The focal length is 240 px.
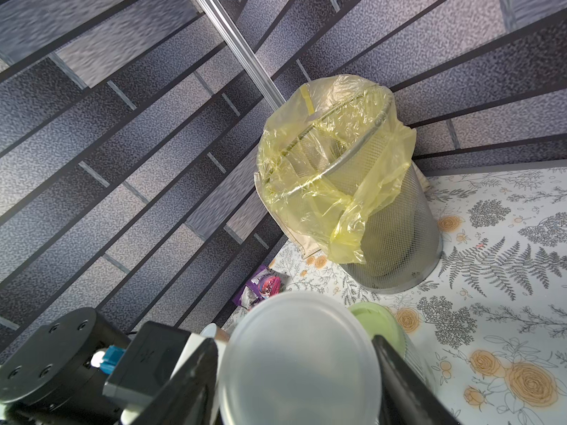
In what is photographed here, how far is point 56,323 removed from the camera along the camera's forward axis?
0.588 ft

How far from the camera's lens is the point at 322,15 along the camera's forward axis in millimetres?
517

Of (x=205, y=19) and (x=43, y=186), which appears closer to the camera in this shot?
(x=43, y=186)

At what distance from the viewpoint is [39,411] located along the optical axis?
0.152 meters

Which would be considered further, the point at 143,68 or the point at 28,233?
the point at 143,68

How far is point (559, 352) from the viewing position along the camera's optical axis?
25.0 cm

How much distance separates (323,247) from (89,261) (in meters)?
0.569

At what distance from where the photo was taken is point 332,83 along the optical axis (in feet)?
1.409

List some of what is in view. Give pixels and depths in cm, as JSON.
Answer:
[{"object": "lime-green lid", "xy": [377, 323], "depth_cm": 26.2}]

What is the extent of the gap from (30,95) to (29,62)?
6.2 centimetres

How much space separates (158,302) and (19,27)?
623 millimetres

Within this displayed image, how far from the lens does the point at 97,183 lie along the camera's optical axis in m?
0.571

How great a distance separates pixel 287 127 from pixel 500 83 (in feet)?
1.217

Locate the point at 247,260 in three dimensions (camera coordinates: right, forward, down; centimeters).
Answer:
(-11.5, 77.8, 14.5)

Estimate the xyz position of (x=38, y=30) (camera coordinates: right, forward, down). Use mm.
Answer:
(-502, 505, -347)

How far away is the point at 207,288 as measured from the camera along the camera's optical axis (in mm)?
717

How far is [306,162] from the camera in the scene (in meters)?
0.486

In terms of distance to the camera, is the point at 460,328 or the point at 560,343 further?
the point at 460,328
